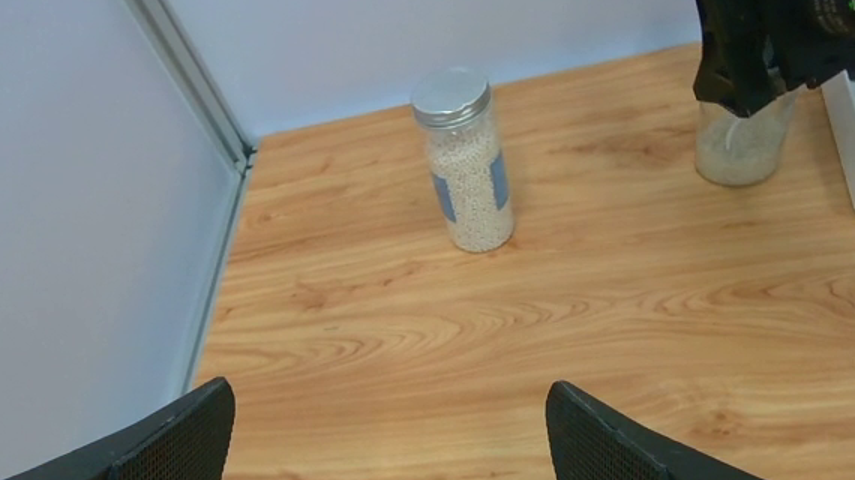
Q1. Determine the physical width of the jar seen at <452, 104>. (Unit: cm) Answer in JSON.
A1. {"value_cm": 5.5}

